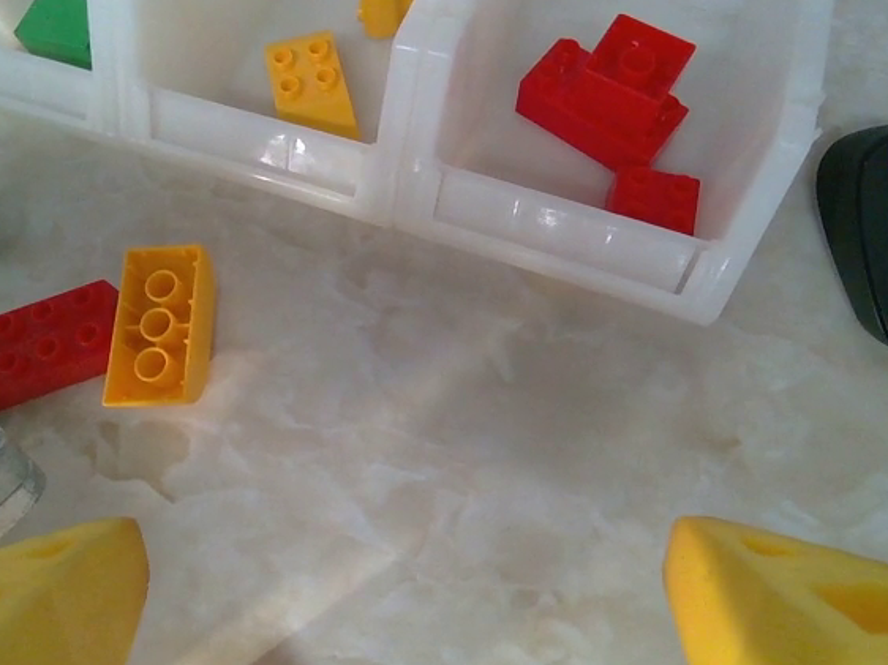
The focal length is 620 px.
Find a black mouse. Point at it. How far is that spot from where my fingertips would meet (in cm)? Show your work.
Where the fingertips would meet: at (407, 549), depth ≈ 9.3 cm
Black mouse: at (865, 229), depth ≈ 22.7 cm
Forward = object depth − fingertip depth = 22.7 − 9.3 = 13.4 cm
Right of the fingertips ≈ 17.0 cm
Down from the fingertips ≈ -6.7 cm
Distance = √(forward² + right² + down²) = √(13.4² + 17.0² + (-6.7)²) = 22.7 cm
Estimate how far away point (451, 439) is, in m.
0.235
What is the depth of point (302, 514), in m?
0.229
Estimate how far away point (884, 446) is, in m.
0.222
